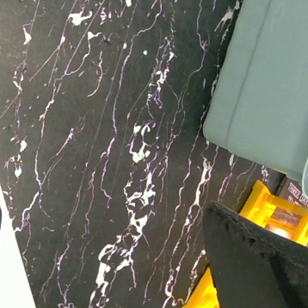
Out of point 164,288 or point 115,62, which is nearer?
point 115,62

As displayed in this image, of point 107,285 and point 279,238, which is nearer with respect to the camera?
point 279,238

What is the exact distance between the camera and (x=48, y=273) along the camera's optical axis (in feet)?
1.122

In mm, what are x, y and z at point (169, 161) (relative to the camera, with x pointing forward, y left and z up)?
(427, -15, -9)

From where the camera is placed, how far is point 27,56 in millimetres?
268

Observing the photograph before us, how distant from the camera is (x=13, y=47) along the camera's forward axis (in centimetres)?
25.9

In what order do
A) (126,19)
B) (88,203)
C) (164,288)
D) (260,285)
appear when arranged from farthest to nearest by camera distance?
(164,288) > (88,203) > (126,19) > (260,285)

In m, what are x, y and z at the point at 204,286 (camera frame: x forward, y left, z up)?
(0.554, -0.072, -0.195)

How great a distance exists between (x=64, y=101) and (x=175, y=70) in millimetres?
136

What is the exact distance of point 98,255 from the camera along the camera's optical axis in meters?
0.385

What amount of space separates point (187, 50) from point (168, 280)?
293mm

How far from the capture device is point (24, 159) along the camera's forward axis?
29.0 centimetres

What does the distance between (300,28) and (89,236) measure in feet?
0.941

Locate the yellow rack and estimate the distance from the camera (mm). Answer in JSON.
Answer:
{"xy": [280, 213], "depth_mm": 632}

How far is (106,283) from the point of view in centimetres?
40.9

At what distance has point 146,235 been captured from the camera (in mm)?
434

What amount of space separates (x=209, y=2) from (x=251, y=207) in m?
0.316

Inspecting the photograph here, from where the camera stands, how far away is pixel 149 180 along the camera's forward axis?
16.17 inches
